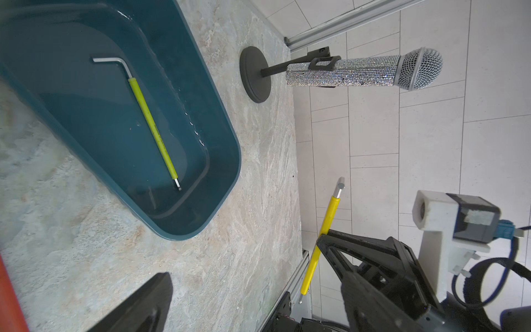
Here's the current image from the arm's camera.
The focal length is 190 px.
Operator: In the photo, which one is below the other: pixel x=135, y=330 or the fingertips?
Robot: Pixel x=135, y=330 appears below the fingertips in the photo.
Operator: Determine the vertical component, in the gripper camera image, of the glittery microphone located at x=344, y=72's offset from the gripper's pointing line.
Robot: Go 0.091 m up.
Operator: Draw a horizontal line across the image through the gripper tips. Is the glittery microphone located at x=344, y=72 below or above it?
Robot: The glittery microphone located at x=344, y=72 appears above the gripper tips in the image.
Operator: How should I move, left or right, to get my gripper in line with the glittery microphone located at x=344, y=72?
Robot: Right, no doubt.
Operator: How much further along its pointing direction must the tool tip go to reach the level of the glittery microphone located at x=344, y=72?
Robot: Around 0.269 m to go.
